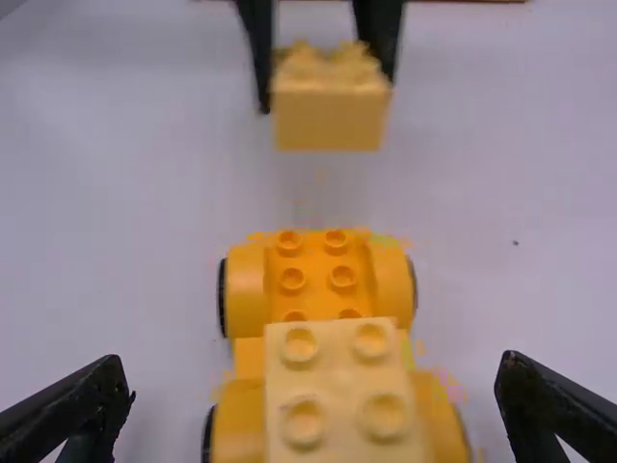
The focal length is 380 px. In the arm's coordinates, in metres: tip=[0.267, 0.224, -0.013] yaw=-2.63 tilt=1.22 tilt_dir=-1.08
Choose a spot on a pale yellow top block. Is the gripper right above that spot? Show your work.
Pale yellow top block: at (339, 391)
Going straight down, the gripper lands at: (312, 374)
Error right in the picture ≈ 0.005 m
Error up in the picture ≈ -0.008 m
Picture right, in the arm's axes = (cos(yaw), sin(yaw)) = (cos(-2.63), sin(-2.63)) = (-0.872, -0.490)
Picture up, in the arm's axes = (-sin(yaw), cos(yaw)) = (0.490, -0.872)
Move = error right × picture right + error up × picture up = 0.005 × (-0.872, -0.490) + (-0.008) × (0.490, -0.872) = (-0.008, 0.005) m
Goal = tip + move = (0.267, 0.224) + (-0.008, 0.005) = (0.259, 0.229) m
Length of the move = √((-0.008)² + 0.005²) = 0.009 m
Lined up (within 0.02 m)? 0.009 < 0.02, so yes
